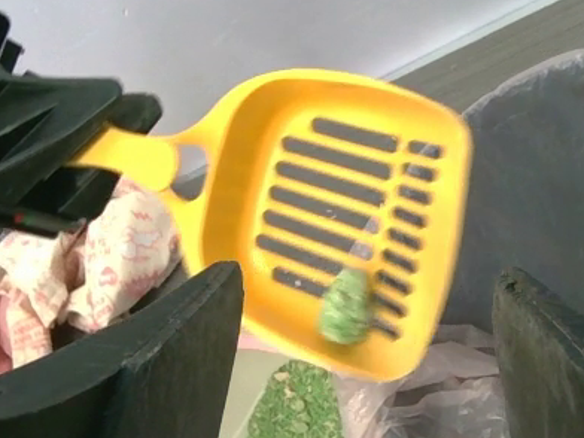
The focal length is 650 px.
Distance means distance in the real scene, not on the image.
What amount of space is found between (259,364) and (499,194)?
39.4 cm

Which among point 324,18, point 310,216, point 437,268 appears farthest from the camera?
point 324,18

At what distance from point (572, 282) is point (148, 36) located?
53.2cm

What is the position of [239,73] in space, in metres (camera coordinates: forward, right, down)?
(0.762, -0.059, -0.170)

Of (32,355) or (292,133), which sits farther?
(32,355)

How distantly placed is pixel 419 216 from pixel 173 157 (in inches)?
4.13

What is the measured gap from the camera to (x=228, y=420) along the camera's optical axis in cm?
65.7

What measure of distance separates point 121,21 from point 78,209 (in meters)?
0.416

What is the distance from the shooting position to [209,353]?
4.93 inches

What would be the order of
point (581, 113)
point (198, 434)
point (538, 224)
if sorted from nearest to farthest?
point (198, 434) < point (581, 113) < point (538, 224)

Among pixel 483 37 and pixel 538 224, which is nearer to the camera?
pixel 538 224

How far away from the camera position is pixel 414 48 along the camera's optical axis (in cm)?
71.3

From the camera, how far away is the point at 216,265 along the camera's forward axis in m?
0.144

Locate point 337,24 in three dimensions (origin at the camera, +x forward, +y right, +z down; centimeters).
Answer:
(69.2, 5.1, -21.1)

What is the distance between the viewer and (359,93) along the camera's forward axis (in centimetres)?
23.9

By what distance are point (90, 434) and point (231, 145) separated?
0.644ft

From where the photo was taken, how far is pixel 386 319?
0.749 ft

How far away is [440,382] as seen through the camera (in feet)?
0.973

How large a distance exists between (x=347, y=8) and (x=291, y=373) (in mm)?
378

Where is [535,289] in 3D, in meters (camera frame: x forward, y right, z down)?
(0.120, 0.047, 0.014)

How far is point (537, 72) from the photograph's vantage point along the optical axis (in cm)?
29.4

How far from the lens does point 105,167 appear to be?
30.0cm

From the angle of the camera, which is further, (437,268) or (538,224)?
(538,224)
